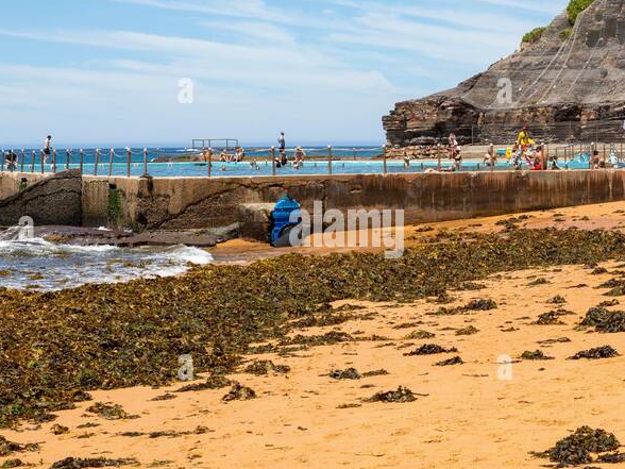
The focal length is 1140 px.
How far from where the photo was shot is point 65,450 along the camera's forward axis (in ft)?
34.0

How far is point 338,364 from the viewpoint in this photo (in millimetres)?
13649

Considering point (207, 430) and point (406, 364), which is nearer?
point (207, 430)

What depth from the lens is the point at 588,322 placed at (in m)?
14.9

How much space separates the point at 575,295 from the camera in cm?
1809

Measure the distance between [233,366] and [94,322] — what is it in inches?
179

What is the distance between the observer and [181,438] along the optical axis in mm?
10405

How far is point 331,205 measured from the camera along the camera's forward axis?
3515 cm

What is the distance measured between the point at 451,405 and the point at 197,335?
614cm

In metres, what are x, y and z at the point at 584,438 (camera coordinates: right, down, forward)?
(2.09, 1.57, 8.68)

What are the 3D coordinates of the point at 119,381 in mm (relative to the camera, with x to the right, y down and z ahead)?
(-2254, 1718, 13406)

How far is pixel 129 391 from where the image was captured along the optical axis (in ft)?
42.5

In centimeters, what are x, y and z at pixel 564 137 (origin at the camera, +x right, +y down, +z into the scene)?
(1568, -600, 7092)

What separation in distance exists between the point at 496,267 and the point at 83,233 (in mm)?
18265

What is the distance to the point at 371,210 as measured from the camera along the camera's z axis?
35.1 m

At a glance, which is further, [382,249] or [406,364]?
[382,249]

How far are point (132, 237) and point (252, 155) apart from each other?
30.5 metres

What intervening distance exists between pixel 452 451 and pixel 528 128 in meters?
68.9

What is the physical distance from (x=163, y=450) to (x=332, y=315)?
8.04 metres

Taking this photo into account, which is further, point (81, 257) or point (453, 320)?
point (81, 257)

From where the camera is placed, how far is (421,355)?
13825 millimetres

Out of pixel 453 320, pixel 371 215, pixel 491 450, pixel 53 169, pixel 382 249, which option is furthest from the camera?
pixel 53 169

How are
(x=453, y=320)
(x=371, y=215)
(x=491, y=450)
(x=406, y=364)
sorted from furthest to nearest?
1. (x=371, y=215)
2. (x=453, y=320)
3. (x=406, y=364)
4. (x=491, y=450)
